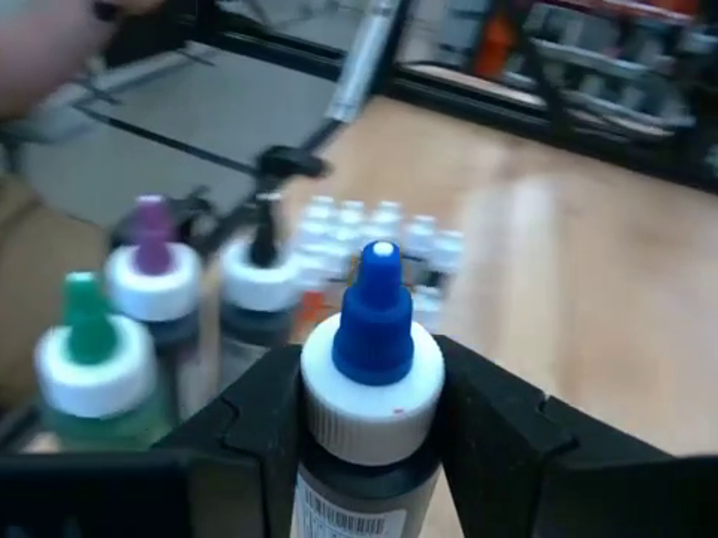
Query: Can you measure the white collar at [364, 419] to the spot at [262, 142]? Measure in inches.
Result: 87.9 inches
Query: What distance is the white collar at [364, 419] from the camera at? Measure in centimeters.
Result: 8.2 centimeters
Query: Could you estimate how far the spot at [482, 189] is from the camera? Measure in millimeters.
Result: 460 millimeters
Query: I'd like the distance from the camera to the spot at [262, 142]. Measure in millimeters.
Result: 2186 millimeters
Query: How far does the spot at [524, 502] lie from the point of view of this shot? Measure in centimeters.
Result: 6.6 centimeters
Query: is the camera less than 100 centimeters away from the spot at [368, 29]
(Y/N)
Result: Y
